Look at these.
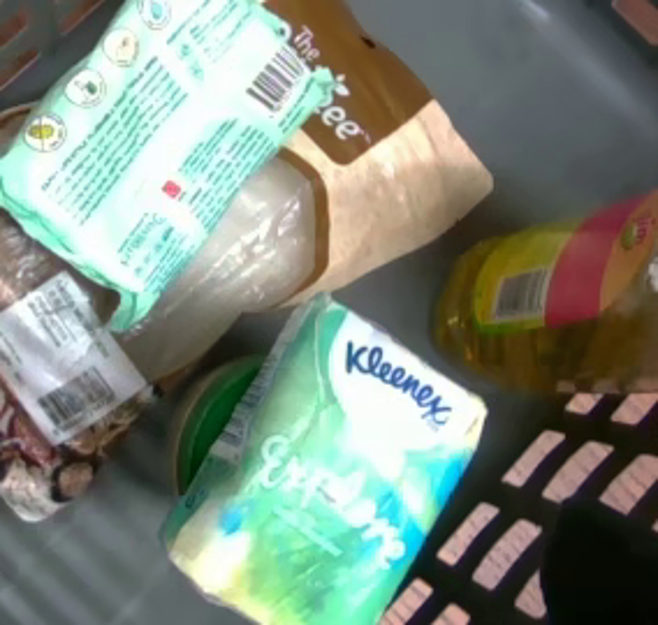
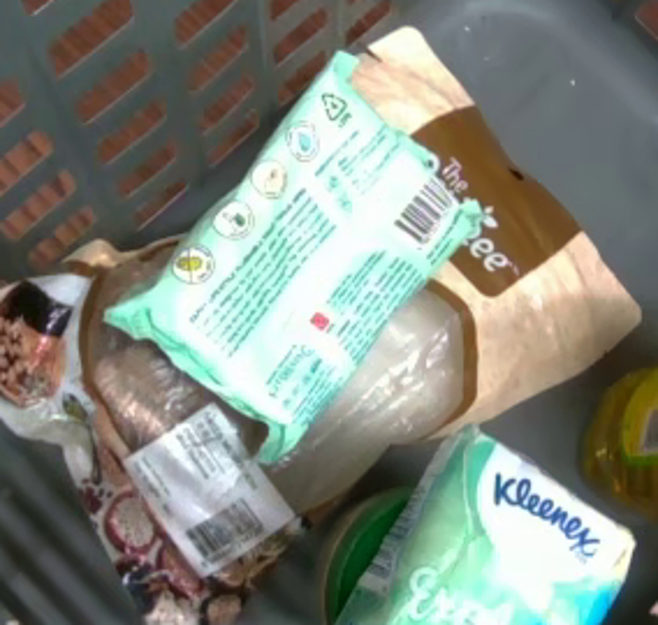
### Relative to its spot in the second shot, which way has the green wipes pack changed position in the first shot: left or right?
left

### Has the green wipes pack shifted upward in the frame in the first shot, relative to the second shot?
yes

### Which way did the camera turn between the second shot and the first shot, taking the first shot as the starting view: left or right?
left

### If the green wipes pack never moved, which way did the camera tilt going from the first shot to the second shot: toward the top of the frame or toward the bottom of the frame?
toward the top of the frame

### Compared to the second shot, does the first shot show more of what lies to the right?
yes

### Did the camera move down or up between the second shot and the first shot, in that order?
down

